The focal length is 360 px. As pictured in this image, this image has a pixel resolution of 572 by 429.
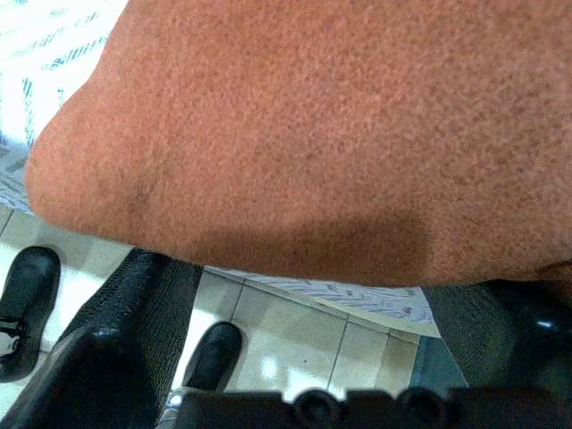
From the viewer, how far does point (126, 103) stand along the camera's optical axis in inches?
2.37

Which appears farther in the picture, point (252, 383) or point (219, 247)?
point (252, 383)

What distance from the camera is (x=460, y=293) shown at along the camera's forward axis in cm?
7.6

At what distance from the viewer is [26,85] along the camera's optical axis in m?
0.128

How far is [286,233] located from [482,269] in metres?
0.033

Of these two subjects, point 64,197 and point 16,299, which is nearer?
point 64,197

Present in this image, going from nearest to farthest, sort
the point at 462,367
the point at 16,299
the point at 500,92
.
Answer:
the point at 500,92, the point at 462,367, the point at 16,299

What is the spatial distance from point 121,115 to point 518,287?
0.077 m

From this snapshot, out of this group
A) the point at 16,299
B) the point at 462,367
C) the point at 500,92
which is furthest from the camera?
the point at 16,299

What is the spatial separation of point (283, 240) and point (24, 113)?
0.120 metres

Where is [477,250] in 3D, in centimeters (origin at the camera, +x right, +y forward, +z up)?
(3.1, 5.8, -0.6)

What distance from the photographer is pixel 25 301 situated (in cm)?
52.5

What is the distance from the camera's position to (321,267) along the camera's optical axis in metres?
0.062

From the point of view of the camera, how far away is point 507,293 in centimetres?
6.6

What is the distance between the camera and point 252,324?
0.593 meters

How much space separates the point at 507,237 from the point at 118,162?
6.3cm

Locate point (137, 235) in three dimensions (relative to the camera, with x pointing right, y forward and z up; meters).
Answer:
(-0.026, 0.064, -0.004)

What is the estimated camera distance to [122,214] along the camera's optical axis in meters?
0.062

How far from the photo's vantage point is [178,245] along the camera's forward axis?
2.48 inches

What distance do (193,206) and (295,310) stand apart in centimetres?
57.3

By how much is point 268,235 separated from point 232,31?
1.28 inches

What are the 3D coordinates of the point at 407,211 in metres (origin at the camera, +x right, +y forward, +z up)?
(0.019, 0.056, 0.000)

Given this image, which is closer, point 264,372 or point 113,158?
point 113,158
